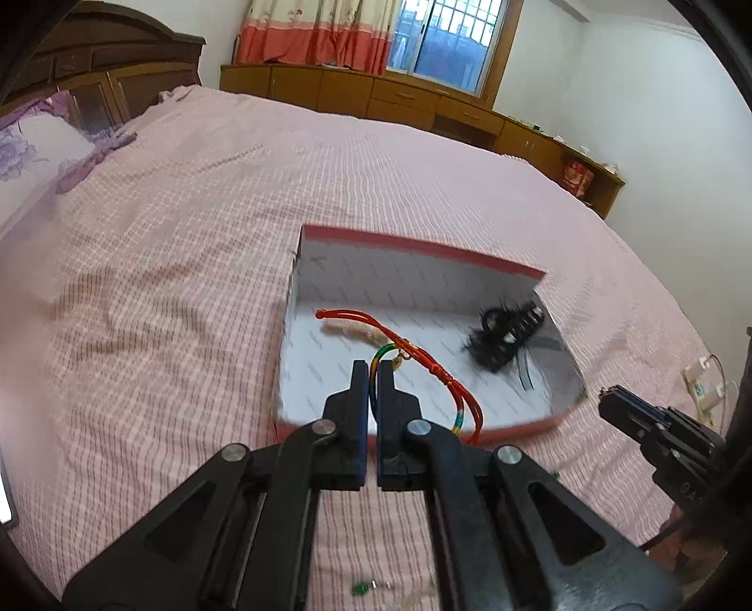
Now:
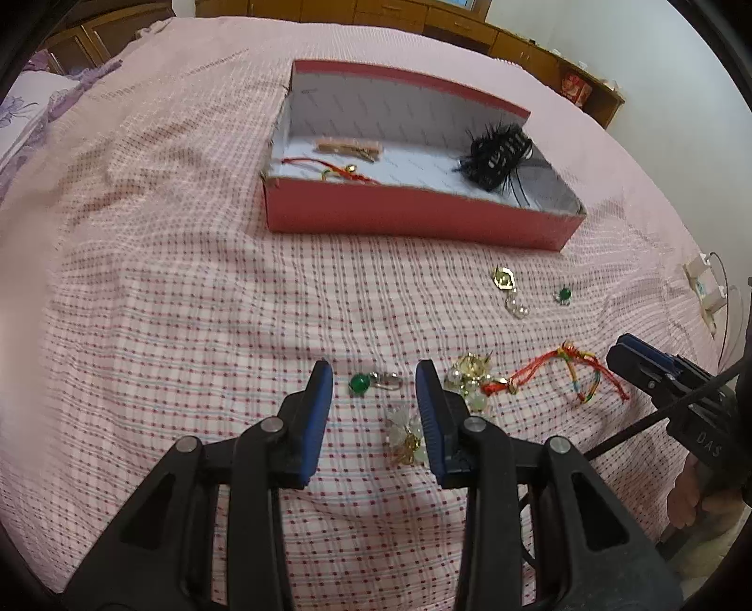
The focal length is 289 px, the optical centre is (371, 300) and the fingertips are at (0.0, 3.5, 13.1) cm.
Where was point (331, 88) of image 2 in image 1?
[342, 256]
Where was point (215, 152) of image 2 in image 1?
[219, 321]
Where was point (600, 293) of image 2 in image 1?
[590, 460]
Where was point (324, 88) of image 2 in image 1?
[334, 256]
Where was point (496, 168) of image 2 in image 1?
[505, 351]
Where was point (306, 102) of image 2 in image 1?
[315, 269]
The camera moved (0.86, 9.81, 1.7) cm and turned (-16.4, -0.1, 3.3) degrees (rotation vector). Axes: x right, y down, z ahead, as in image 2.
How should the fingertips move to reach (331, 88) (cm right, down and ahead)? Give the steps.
Same point in image 1: (342, 256)
Lens distortion: too large to triangulate
Estimated depth ≈ 22.9 cm
Right of the camera ≈ -4.0 cm
Down from the camera ≈ -21.1 cm
From the fingertips = (right, down, depth) - fingertips = (-4.0, -21.1, 22.9) - (0.0, 3.5, 13.1) = (-4.0, -24.6, 9.8) cm
Would the fingertips close on that exact spot? no
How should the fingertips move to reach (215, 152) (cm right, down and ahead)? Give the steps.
Same point in image 1: (219, 321)
Lens distortion: too large to triangulate
Estimated depth ≈ 21.6 cm
Right of the camera ≈ -14.7 cm
Down from the camera ≈ -13.9 cm
From the fingertips = (right, down, depth) - fingertips = (-14.7, -13.9, 21.6) - (0.0, 3.5, 13.1) = (-14.7, -17.4, 8.5) cm
Would the fingertips close on that exact spot? no
